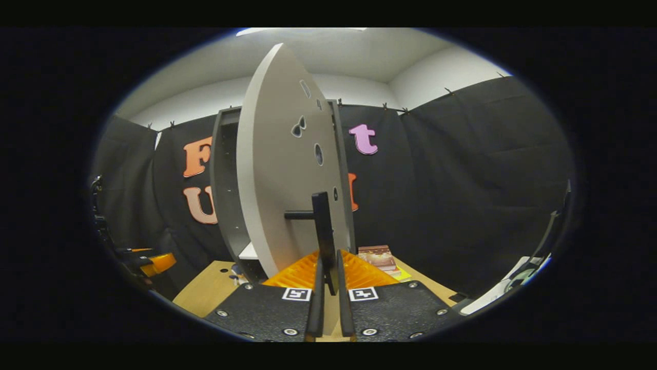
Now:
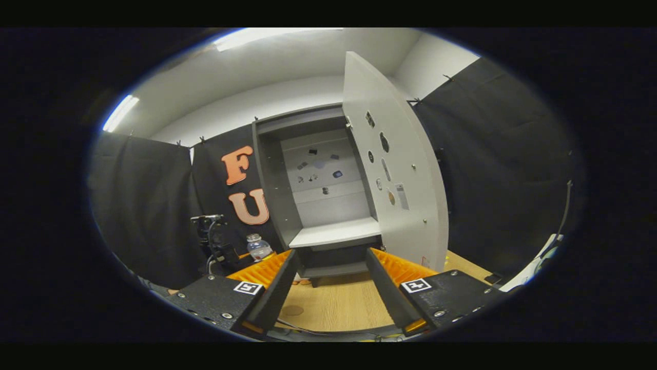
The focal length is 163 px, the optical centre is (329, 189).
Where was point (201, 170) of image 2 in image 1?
[162, 158]
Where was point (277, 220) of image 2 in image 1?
[225, 229]
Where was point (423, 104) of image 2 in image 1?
[410, 114]
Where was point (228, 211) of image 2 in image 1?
[181, 206]
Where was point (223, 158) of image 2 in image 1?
[185, 147]
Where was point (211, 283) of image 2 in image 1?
on the gripper
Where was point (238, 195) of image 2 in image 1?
[193, 189]
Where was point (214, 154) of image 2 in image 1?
[179, 141]
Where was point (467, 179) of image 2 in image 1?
[439, 197]
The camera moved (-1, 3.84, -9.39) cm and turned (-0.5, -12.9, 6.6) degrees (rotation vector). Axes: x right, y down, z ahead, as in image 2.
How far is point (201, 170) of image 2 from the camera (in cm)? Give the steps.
Same point in image 1: (162, 158)
Lens distortion: too large to triangulate
Estimated depth ≈ 107.4 cm
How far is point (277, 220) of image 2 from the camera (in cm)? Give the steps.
Same point in image 1: (225, 229)
Lens distortion: too large to triangulate
Estimated depth ≈ 59.3 cm
